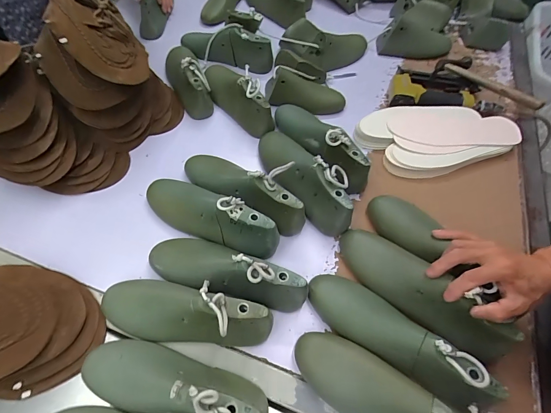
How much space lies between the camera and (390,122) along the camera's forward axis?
2.201ft

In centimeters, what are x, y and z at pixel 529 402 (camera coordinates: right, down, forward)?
(33.4, 26.1, 45.8)

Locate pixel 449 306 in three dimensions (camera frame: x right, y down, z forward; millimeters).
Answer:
(229, 134, 449)

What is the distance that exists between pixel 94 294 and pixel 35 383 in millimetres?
133

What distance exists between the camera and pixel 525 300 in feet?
1.363

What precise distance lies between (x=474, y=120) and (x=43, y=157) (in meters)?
0.826

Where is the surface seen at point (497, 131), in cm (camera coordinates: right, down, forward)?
(43.2, -14.8, 67.0)

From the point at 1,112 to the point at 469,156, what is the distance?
0.815 meters

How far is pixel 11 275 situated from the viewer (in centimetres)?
42.5

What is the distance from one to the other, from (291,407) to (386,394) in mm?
124

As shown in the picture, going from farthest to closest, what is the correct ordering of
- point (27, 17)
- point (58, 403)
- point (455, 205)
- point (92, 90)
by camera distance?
point (27, 17) > point (455, 205) > point (92, 90) > point (58, 403)

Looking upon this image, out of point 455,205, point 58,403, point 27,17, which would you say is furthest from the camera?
point 27,17

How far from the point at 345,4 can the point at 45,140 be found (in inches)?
32.56

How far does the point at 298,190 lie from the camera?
0.562 m

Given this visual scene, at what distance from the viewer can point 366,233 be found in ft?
1.782

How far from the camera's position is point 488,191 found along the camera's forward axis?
0.638 metres

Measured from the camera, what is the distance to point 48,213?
21.24 inches

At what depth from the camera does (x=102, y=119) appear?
54.5 centimetres

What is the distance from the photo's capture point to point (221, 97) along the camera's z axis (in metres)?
0.698

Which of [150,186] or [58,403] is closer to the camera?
[58,403]

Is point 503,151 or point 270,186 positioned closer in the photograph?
point 270,186

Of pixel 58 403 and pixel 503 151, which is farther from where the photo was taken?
pixel 503 151

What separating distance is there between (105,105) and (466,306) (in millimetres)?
636
